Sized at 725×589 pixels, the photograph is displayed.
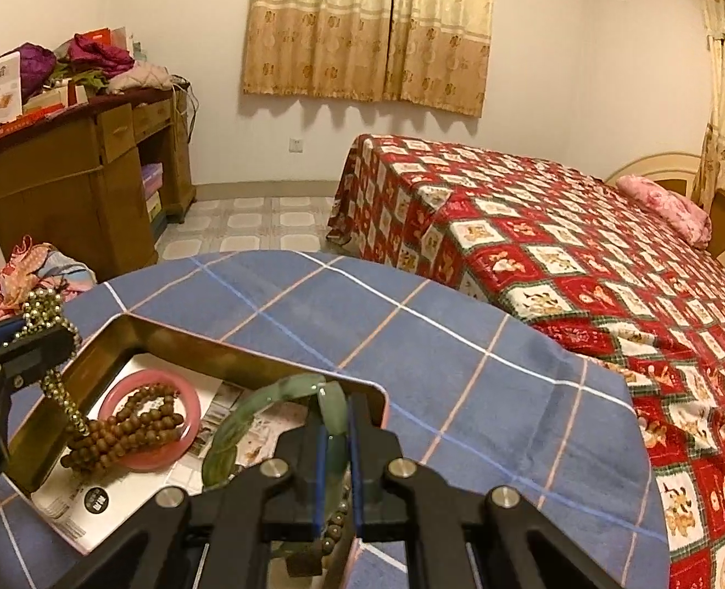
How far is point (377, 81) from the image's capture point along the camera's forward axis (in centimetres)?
171.4

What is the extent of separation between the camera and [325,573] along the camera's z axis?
127mm

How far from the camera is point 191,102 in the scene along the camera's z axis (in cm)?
157.0

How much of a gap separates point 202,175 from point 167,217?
410 mm

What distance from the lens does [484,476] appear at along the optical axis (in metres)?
0.19

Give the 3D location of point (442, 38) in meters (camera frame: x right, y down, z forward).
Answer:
(0.532, -1.578, 1.590)

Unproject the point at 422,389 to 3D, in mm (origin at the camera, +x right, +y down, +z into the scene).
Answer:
(46, 70, 241)

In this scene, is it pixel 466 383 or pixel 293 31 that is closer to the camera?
pixel 466 383

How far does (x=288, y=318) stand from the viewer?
0.28 m

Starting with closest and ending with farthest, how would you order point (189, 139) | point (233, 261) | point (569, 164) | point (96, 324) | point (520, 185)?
point (96, 324) < point (233, 261) < point (520, 185) < point (189, 139) < point (569, 164)

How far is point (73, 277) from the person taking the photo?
2.596 ft

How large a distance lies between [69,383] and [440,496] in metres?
0.23

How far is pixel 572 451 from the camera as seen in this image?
0.19m

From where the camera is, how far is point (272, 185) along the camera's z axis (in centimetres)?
205.1

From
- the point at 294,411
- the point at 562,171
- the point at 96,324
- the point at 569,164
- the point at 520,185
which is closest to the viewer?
the point at 294,411

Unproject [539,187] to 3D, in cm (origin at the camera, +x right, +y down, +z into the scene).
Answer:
(55.8, -33.9, 91.3)

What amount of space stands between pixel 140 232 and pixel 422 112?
180.2 centimetres

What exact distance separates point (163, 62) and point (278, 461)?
7.331 feet

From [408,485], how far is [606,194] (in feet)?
5.58

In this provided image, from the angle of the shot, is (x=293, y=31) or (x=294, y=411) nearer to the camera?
(x=294, y=411)

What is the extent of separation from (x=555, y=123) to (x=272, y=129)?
6.904 ft

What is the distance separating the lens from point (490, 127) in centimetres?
207.2

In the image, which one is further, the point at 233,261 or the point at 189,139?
the point at 189,139
